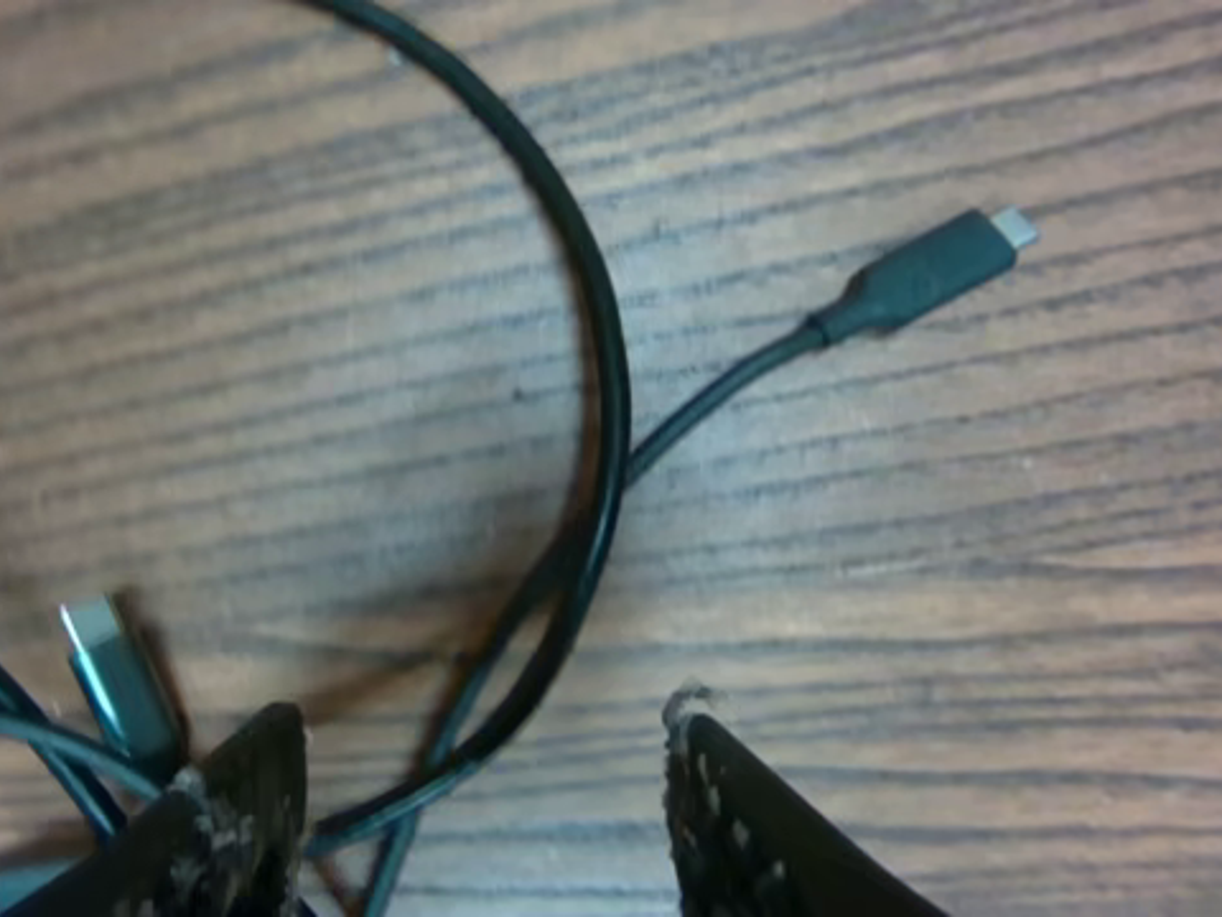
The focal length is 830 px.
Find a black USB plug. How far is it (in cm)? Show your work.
Location: (950, 258)
Opposite edges: (819, 330), (1026, 219)
Apparent span = √((1026 − 819)² + (330 − 219)²) = 235 px
True span ≈ 4.1 cm
Distance = focal length × true span / apparent span = 830 × 4.1 / 235 = 14.5 cm
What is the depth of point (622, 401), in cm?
13.9
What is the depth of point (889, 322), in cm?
14.0
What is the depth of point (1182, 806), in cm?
13.8
